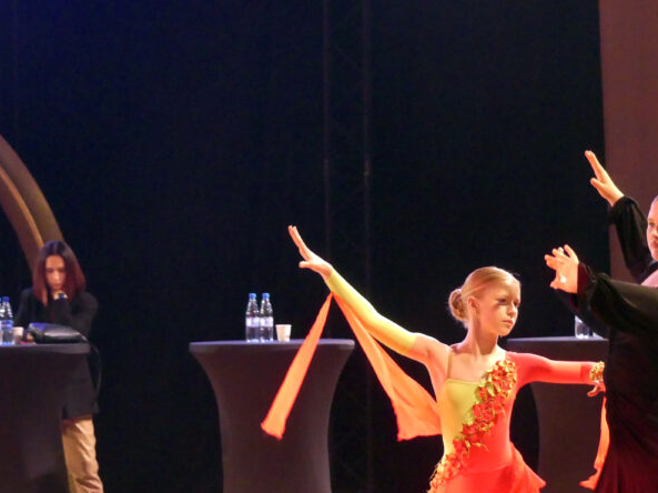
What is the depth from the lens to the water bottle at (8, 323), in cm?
2350.0
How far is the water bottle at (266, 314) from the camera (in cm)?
2320.0
